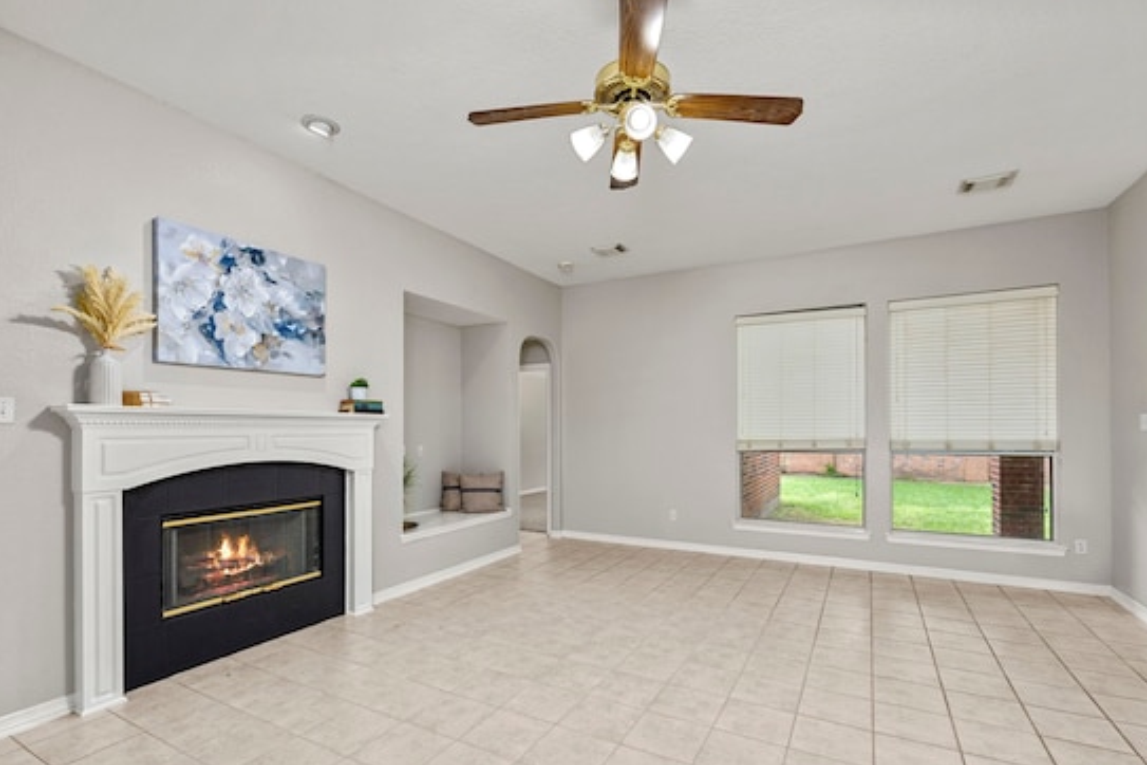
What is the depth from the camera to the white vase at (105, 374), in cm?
254.1
